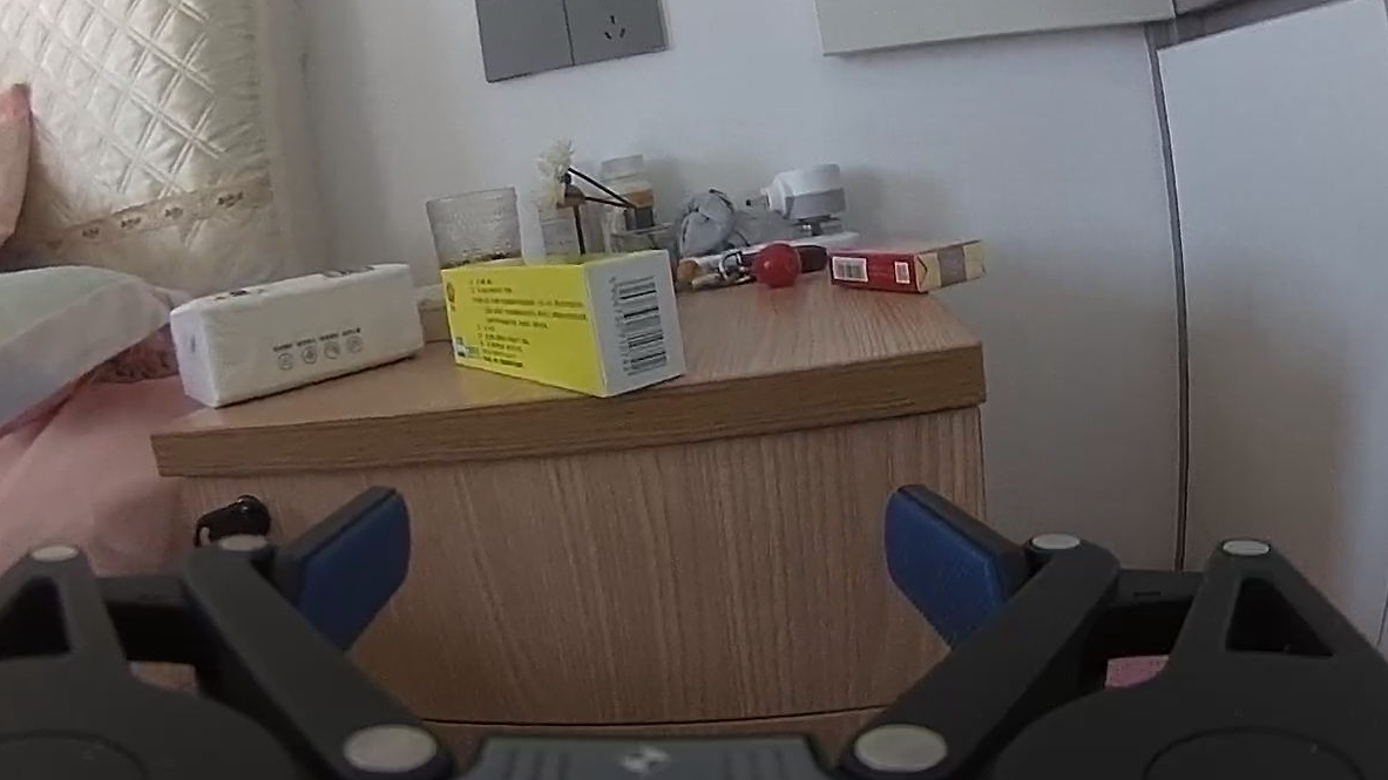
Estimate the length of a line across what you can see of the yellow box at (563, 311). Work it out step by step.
Physical size ≈ 5.2 cm
Opposite edges: (560, 264), (569, 388)
Size in pixels = sqrt((569 - 560)^2 + (388 - 264)^2) = 124 px
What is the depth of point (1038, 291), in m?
0.77
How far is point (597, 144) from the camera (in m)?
0.80
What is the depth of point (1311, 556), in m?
0.51
